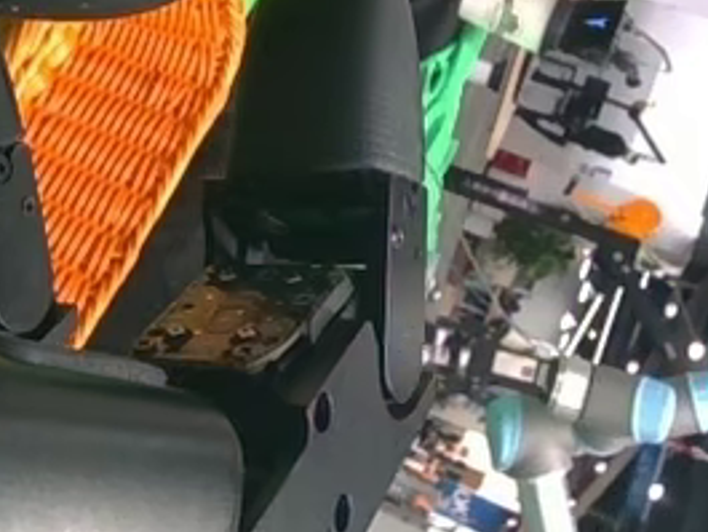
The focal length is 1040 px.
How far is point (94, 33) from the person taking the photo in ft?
1.788

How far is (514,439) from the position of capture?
58.62 inches

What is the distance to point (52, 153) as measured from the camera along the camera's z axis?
53.5 cm

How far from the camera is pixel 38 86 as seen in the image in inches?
20.48

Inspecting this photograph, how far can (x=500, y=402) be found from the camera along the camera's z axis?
1.466 m

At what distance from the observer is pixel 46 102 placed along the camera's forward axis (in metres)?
0.536

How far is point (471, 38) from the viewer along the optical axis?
4.145 feet

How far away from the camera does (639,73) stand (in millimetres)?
5813
